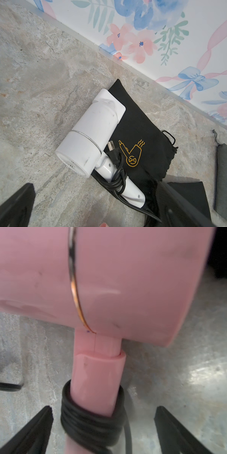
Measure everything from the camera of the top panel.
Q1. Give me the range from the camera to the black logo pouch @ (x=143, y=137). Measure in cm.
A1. 32.6 cm

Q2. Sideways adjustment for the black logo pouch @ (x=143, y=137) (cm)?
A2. 12.1 cm to the right

